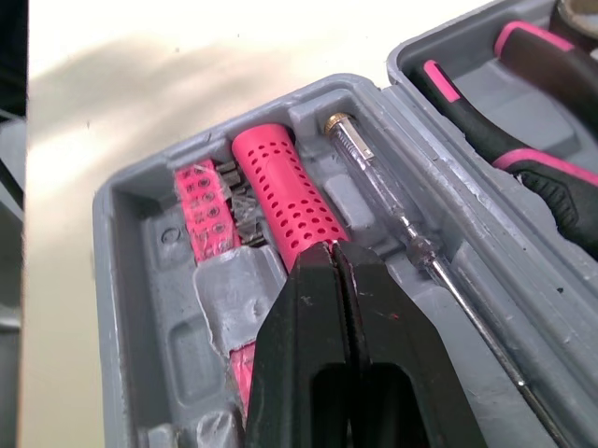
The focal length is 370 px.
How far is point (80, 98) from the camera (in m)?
0.220
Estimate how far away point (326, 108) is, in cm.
13.9
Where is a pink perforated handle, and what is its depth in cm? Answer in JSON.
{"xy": [302, 221], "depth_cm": 11.6}
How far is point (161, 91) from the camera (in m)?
0.202
